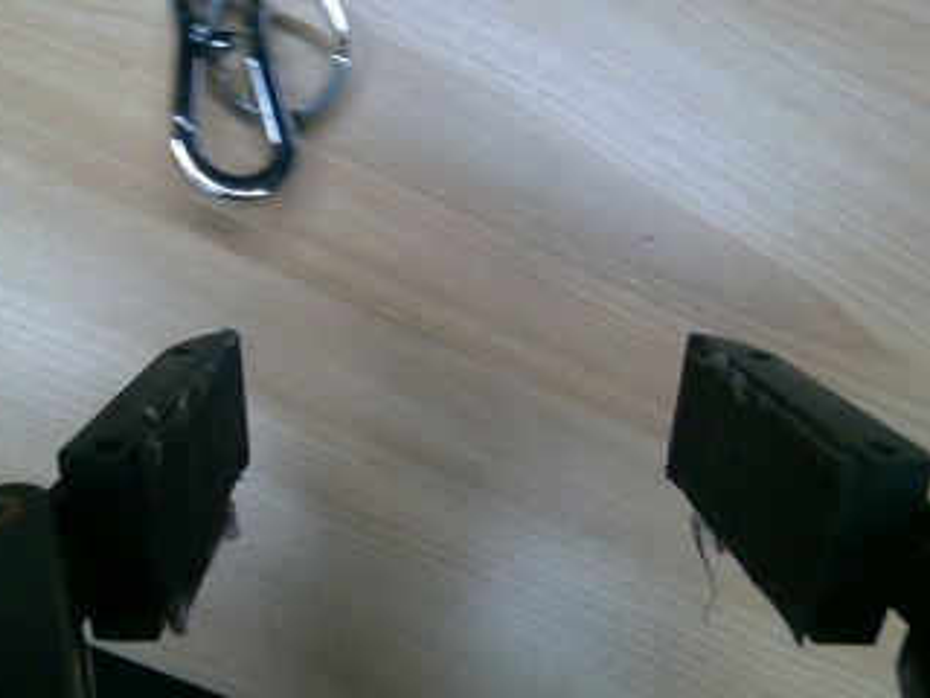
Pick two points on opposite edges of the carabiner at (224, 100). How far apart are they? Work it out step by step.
True span ≈ 1.9 cm
Edge pixels: (175, 100), (280, 100)
Span in the image = 280 − 175 = 105 px
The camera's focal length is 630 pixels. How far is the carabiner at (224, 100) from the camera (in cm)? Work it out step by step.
Depth = focal length × true span ÷ span in the image = 630 × 1.9 ÷ 105 = 11.4 cm
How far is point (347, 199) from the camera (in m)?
0.14
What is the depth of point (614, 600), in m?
0.14
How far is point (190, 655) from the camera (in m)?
0.14
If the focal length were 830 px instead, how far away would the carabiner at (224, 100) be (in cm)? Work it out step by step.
Depth = focal length × true span ÷ span in the image = 830 × 1.9 ÷ 105 = 15.0 cm
